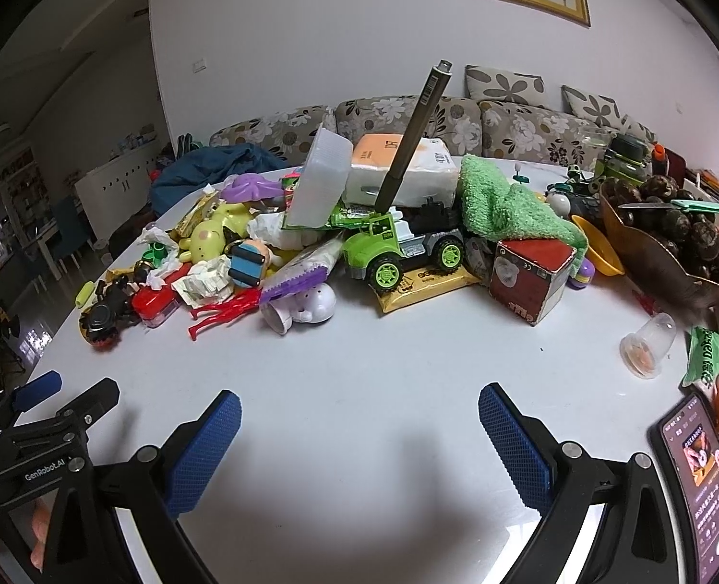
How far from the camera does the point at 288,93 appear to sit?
1.397 meters

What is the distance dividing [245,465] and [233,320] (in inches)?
5.07

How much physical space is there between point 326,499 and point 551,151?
1859mm

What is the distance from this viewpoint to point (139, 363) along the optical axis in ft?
0.681

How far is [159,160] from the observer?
2.544 meters

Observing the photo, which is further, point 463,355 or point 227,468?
point 463,355

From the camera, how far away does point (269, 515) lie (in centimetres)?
11.5

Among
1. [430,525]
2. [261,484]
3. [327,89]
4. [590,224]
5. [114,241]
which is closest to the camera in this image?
[430,525]

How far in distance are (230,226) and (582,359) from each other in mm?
334

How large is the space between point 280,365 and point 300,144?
1510mm

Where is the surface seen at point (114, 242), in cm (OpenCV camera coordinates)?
(-127.0, -28.5, 114.1)

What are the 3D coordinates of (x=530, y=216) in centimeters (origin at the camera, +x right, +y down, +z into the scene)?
(12.7, -5.8, 19.1)

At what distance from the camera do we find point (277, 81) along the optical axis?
1.357 m

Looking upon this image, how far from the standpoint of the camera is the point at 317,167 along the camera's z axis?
193 mm

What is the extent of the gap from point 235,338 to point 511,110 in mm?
1715

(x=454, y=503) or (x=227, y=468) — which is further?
(x=227, y=468)

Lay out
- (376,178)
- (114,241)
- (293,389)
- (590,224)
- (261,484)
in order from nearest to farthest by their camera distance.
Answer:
(261,484), (293,389), (376,178), (590,224), (114,241)

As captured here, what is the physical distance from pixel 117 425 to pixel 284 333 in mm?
163

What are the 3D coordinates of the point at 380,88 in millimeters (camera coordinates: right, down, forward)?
(114, -1136, 1370)

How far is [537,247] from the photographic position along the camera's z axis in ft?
0.609

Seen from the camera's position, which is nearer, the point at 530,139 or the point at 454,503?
the point at 454,503

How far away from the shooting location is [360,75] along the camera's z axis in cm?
133.2

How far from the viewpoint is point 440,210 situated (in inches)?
8.59
